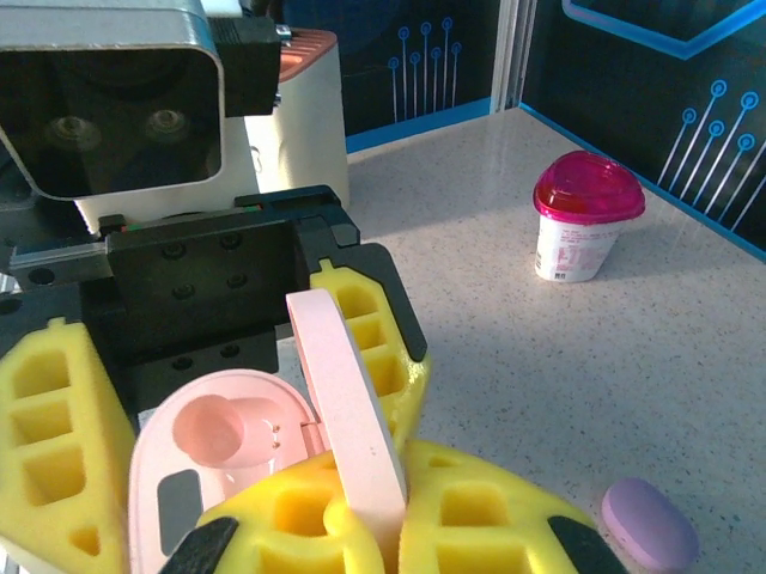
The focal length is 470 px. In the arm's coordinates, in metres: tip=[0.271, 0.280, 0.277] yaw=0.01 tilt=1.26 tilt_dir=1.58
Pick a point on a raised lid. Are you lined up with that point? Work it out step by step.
Raised lid: pixel (347, 407)
Spot straight below the gripper: (391, 465)
Offset right in the picture ≈ -0.006 m
Offset up in the picture ≈ -0.002 m
Picture right, in the arm's axes = (cos(yaw), sin(yaw)) = (cos(0.01), sin(0.01)) = (1.000, 0.010)
Picture up, in the arm's axes = (-sin(yaw), cos(yaw)) = (-0.010, 1.000)
Move = offset right * picture right + offset up * picture up = -0.006 * (1.000, 0.010) + (-0.002) * (-0.010, 1.000) = (-0.006, -0.002) m
Goal = tip + move = (0.271, 0.280) + (-0.006, -0.002) = (0.265, 0.278) m
Length of the move = sqrt((-0.006)^2 + (-0.002)^2) = 0.006 m
Lined up (within 0.02 m)? 0.006 < 0.02, so yes
